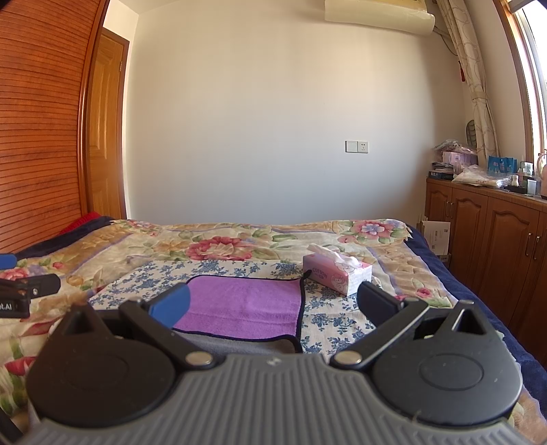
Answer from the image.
Operator: If you measured from the camera, how much farther would pixel (148, 203) be than pixel (278, 59)?
Robot: Close to 0.37 m.
Operator: Find the distance between pixel (343, 151) and the camera.
Robot: I'd estimate 1.71 m.
Operator: Which one is closer to the lens, pixel (112, 145) or pixel (407, 66), in this image?
Robot: Pixel (407, 66), by the look of it.
